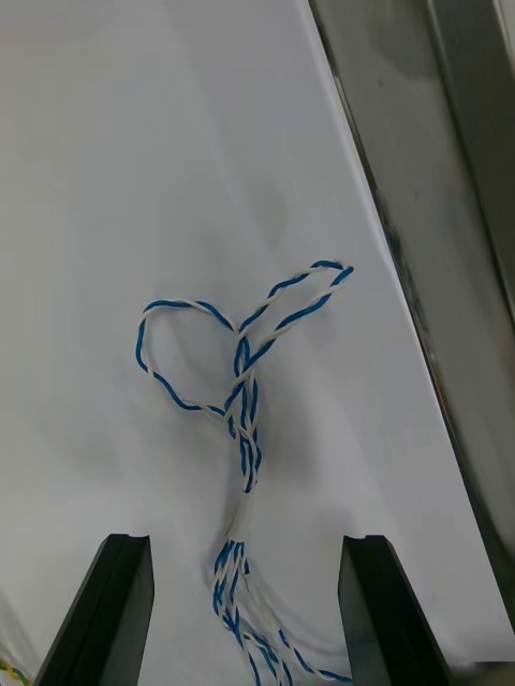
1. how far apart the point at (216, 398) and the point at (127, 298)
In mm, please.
They're about 36 mm apart.
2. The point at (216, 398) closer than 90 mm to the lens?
Nope
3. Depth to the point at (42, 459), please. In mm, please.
Roughly 120 mm.
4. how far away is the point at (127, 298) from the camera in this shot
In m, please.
Depth: 0.108 m.
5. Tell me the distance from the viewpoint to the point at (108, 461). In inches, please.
4.8 in or so.
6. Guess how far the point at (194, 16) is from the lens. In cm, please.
About 9.1 cm.
